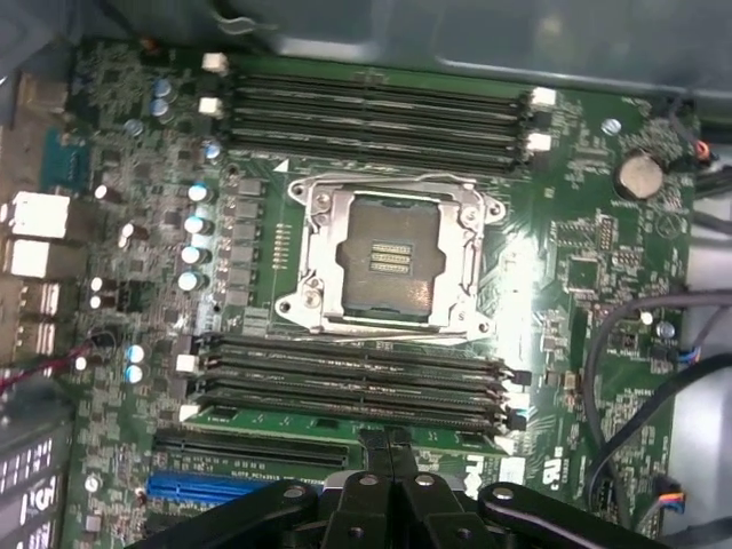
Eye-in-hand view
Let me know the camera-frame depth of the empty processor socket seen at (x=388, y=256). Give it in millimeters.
Depth: 211 millimeters.
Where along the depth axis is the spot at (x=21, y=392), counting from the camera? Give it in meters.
The camera is 0.197 meters from the spot at (x=21, y=392).
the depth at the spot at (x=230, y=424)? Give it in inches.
It's roughly 7.3 inches from the lens.
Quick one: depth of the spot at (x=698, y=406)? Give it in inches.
It's roughly 8.7 inches from the lens.
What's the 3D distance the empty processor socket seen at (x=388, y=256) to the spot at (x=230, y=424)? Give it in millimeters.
~101 millimeters
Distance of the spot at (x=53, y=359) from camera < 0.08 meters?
No
